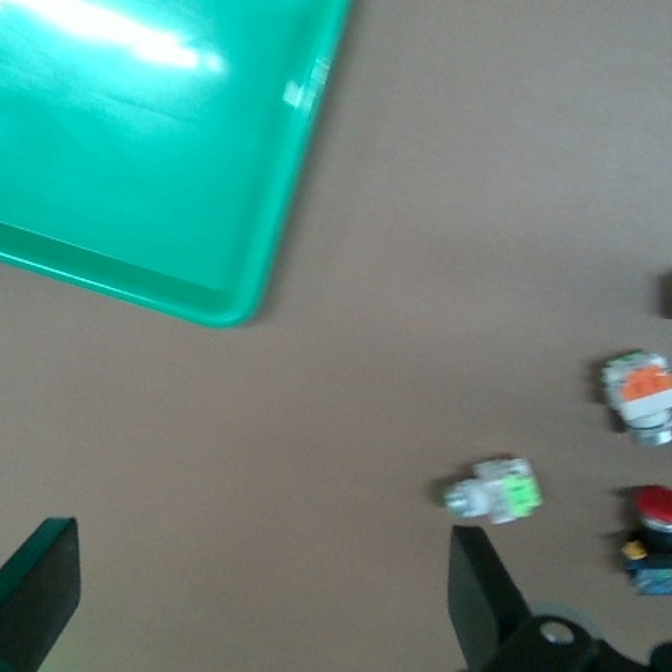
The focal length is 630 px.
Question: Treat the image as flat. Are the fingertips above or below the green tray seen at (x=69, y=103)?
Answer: below

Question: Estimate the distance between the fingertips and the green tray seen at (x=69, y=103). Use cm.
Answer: 36

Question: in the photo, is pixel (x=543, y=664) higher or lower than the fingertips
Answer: lower

